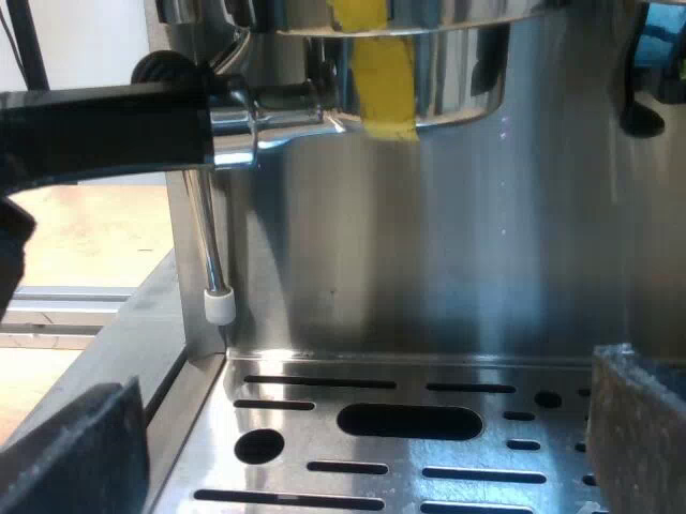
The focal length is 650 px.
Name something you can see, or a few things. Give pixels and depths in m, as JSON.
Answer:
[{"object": "machine", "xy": [482, 236], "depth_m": 0.263}]

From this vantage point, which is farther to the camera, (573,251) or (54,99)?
(573,251)

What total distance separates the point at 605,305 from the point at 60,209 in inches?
20.86

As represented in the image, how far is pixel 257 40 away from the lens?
23.9 cm

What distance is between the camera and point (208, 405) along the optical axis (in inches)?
10.80

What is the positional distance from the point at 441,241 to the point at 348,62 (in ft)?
0.330

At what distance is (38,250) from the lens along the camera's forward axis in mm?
552

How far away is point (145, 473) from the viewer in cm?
9.9

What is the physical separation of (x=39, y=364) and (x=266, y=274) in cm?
20.3

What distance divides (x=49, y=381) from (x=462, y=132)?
0.286 metres

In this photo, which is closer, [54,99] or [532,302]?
[54,99]

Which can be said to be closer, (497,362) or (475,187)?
(475,187)

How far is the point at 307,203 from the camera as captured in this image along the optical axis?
0.266 m

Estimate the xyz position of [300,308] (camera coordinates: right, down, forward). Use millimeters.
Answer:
(-23, 18, 289)

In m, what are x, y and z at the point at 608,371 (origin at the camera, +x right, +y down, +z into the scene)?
(0.037, 0.015, 0.095)

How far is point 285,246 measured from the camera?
276 mm

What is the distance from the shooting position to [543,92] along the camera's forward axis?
0.237m

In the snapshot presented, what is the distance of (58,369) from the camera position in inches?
15.64
